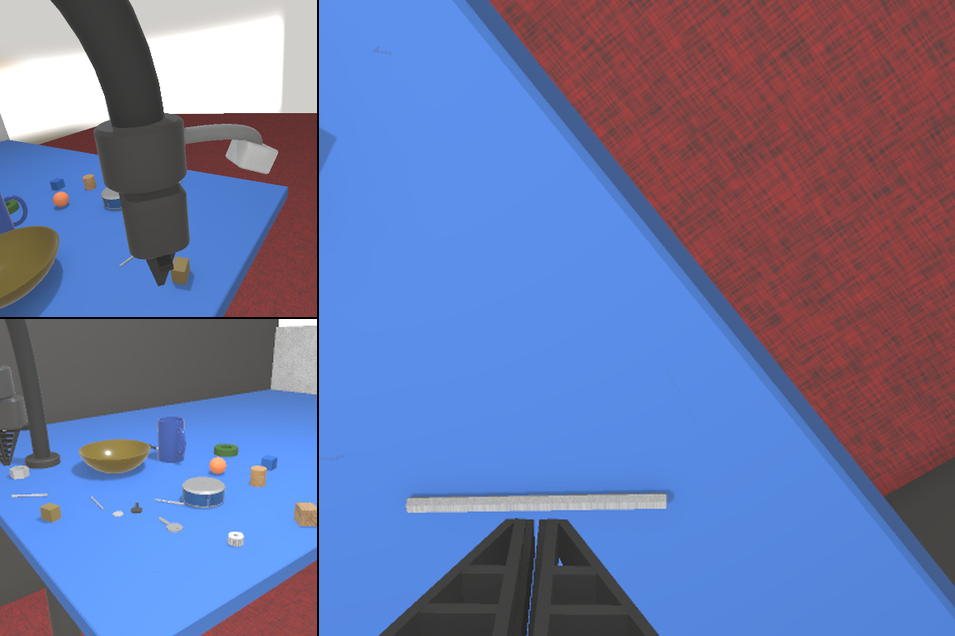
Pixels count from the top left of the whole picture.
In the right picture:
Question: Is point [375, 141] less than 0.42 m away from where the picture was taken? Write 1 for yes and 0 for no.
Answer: 1

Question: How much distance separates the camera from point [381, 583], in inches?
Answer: Approximately 10.5 in.

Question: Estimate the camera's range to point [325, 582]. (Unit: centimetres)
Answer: It's roughly 26.6 cm from the lens.

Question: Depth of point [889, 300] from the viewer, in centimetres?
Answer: About 102.8 cm from the camera.

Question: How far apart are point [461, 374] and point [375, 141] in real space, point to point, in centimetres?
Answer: ~6.7 cm

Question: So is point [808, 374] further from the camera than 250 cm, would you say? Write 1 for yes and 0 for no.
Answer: 0

